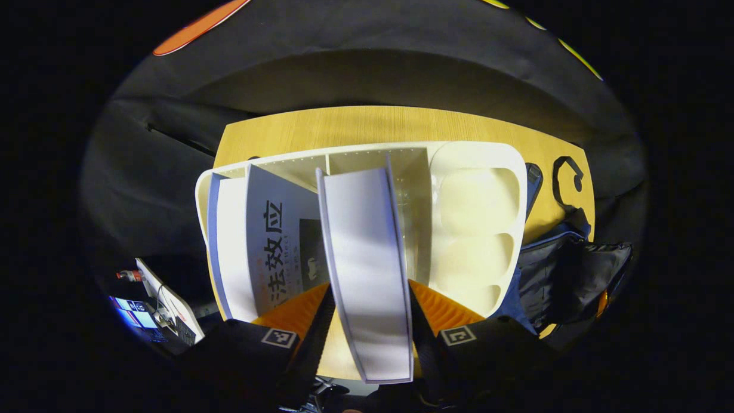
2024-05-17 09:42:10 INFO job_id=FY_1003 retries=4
Is it the surface at (212, 209) or the surface at (218, 154) that's farther from the camera?
the surface at (218, 154)
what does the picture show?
it's a fisheye view of a gripper with a book between its orange fingers, over a white organizer on a wooden table.
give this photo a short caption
gripper holding a book over a white organizer
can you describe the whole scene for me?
a gripper with orange fingers is holding a thick book above a white organizer on a light wooden table. another book with large chinese characters on its cover is already in the organizer, and there are empty round compartments on the right. dark fabric surrounds the table, and a lit screen shows at the lower left.
Out of the surface at (290, 188) and the surface at (445, 315), which is closer in?
the surface at (445, 315)
Tell me the distance from the viewpoint to the surface at (324, 160). Roughly is fine.
15 cm
Does the camera see the white bookshelf at (480, 162) from a shorter distance than the light wooden table at (384, 125)? Reply YES or NO.
YES
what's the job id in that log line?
the job id is FY_1003.
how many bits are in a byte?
eight bits
